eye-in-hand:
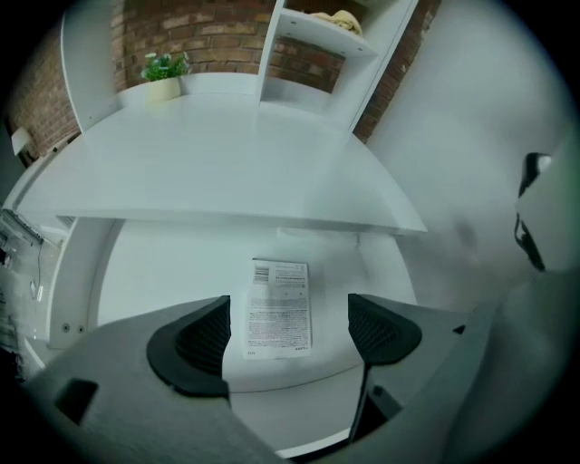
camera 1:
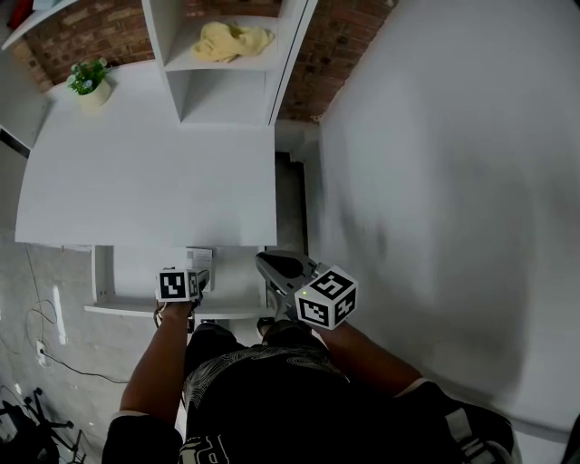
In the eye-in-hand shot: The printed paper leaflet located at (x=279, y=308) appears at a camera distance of 17.9 cm.
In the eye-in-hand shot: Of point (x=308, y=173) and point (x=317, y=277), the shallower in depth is point (x=308, y=173).
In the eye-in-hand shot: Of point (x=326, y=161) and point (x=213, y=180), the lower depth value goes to point (x=213, y=180).
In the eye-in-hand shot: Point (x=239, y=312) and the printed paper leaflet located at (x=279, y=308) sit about 5.6 cm from each other.
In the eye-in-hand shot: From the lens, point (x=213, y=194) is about 11.1 cm away.
